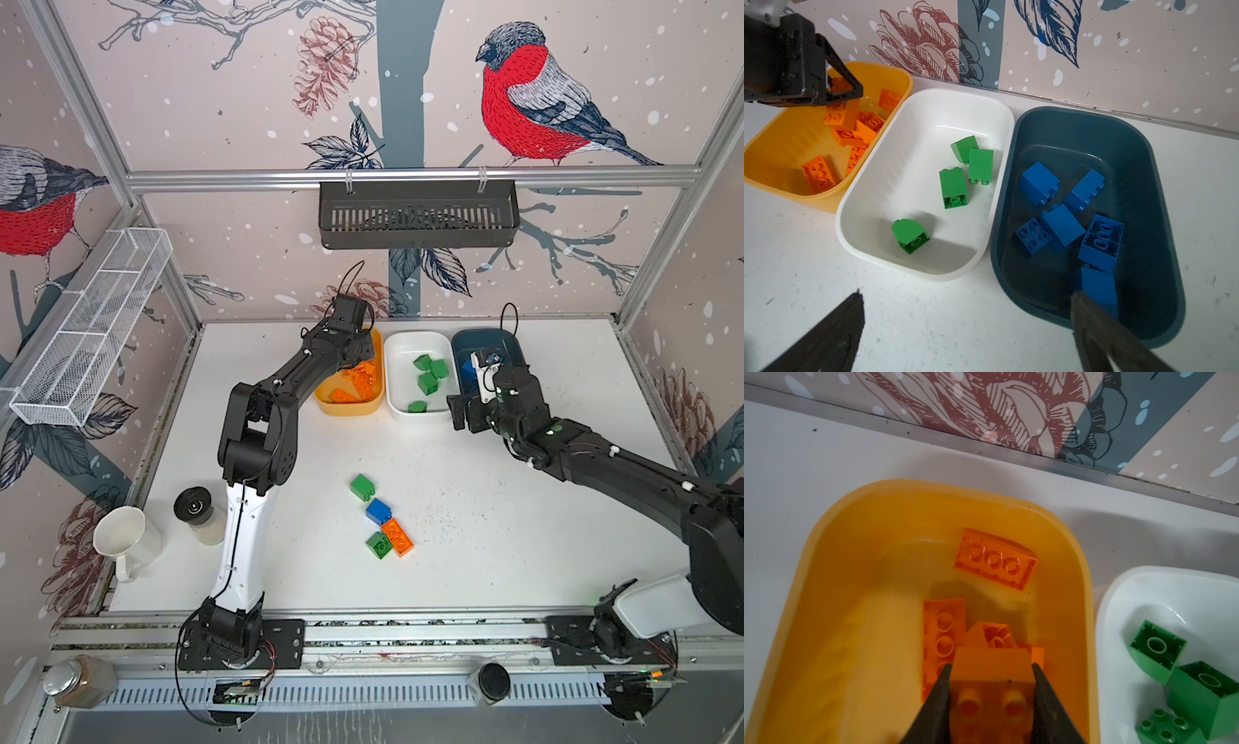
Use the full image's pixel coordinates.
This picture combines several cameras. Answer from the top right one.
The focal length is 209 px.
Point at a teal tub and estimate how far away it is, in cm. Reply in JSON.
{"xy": [1154, 180], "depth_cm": 22.8}
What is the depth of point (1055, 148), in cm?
32.7
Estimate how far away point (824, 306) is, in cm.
23.4
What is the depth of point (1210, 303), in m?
0.225
